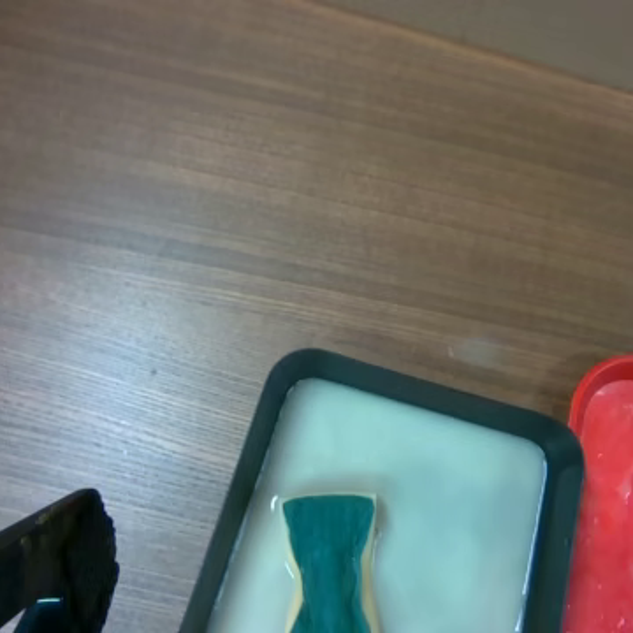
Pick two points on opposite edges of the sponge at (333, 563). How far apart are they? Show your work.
Physical size ≈ 4.3 cm
Opposite edges: (290, 565), (369, 562)
Size in pixels = sqrt((369 - 290)^2 + (565 - 562)^2) = 79 px
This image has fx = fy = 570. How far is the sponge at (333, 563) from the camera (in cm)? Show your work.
Distance = focal length * physical size / size in pixels = 570 * 4.3 / 79 = 31.0 cm
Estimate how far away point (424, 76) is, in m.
0.463
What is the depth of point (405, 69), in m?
0.464
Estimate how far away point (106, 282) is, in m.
0.372
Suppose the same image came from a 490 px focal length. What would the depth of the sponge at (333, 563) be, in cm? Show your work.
Distance = focal length * physical size / size in pixels = 490 * 4.3 / 79 = 26.7 cm
